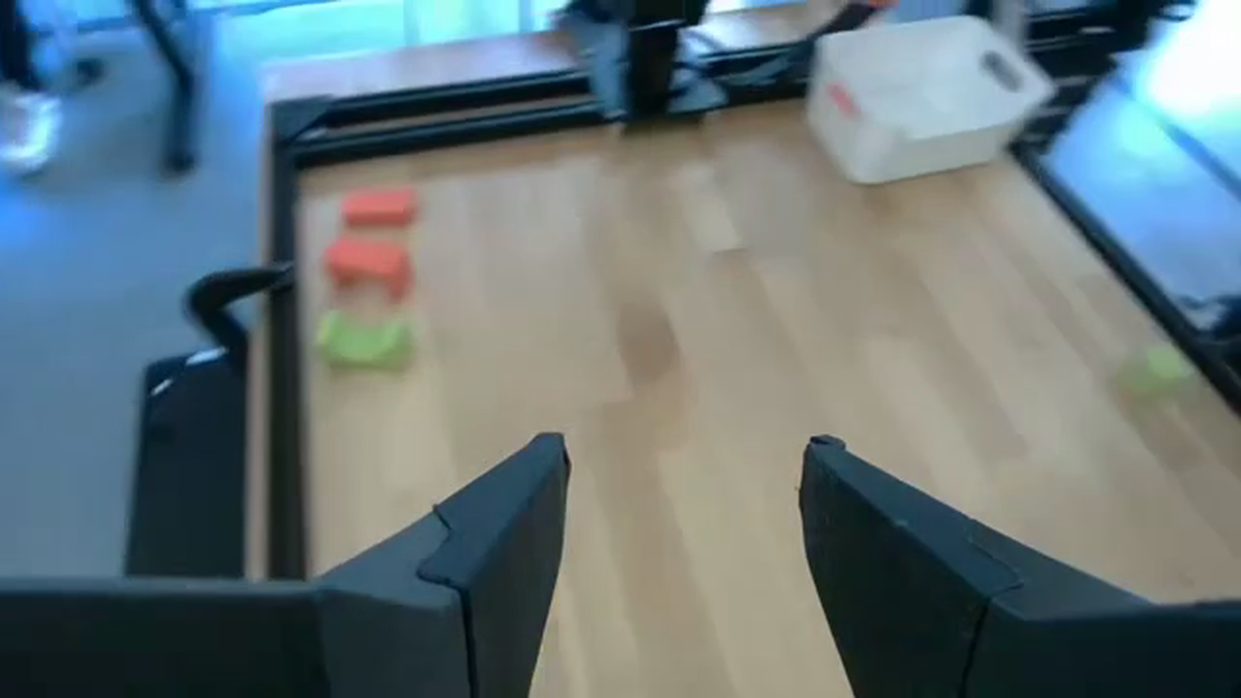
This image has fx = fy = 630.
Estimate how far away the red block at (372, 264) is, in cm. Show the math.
Real span ≈ 7.0 cm
Opposite edges: (326, 252), (410, 275)
Span in the image = √((410 - 326)² + (275 - 252)²) = 87 px
Distance from the camera = focal length × real span / span in the image = 630 × 7.0 / 87 = 50.7 cm
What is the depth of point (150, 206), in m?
1.665
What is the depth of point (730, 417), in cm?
48.2
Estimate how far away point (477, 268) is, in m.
0.549
